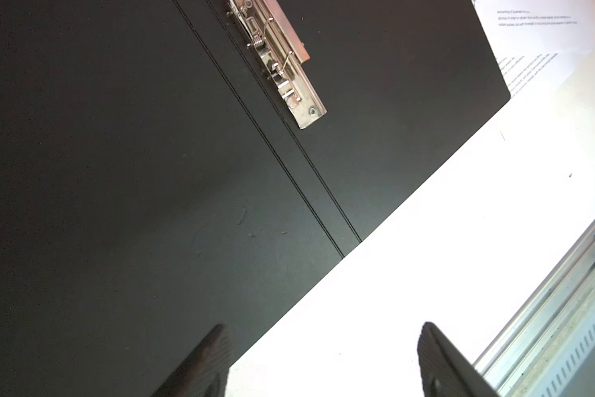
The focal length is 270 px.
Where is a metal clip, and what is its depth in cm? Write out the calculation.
Pixel: (271, 35)
Opposite edges: (246, 45), (288, 20)
Apparent size = √((288 − 246)² + (45 − 20)²) = 49 px
Real size ≈ 3.6 cm
Distance = focal length × real size ÷ apparent size = 270 × 3.6 ÷ 49 = 19.8 cm
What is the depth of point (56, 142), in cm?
16.6
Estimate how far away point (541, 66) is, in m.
0.32
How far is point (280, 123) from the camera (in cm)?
21.4
